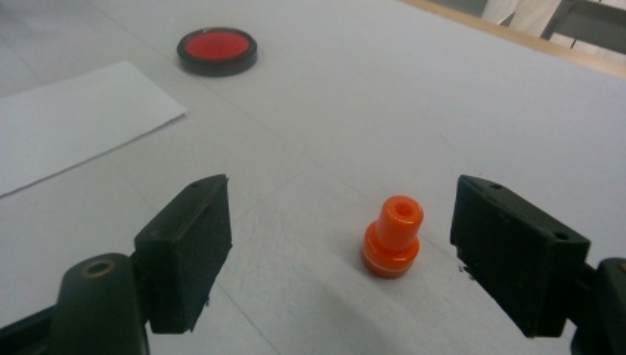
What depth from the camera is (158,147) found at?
0.669ft

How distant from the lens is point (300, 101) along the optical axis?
0.813 feet

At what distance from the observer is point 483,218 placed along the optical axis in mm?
83

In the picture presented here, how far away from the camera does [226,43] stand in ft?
0.922

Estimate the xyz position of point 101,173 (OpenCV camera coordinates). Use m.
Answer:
(-0.123, -0.003, 0.186)

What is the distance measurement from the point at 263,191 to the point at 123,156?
0.092 metres

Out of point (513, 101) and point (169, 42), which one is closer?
point (513, 101)

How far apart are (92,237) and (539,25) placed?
2613mm

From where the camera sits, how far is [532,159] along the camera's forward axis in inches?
8.67

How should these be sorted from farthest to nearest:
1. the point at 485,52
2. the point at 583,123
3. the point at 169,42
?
the point at 485,52, the point at 169,42, the point at 583,123

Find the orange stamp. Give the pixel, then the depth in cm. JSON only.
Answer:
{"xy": [394, 237], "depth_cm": 13.9}

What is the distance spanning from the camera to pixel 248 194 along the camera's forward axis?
18.2 centimetres

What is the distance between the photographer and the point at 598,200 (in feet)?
0.651

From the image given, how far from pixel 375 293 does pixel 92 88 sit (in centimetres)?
25.5

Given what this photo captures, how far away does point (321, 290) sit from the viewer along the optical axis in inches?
5.79

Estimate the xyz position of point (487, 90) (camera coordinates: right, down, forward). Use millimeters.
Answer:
(152, -75, 275)

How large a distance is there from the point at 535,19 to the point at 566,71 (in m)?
2.277

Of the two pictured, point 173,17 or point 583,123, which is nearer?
point 583,123
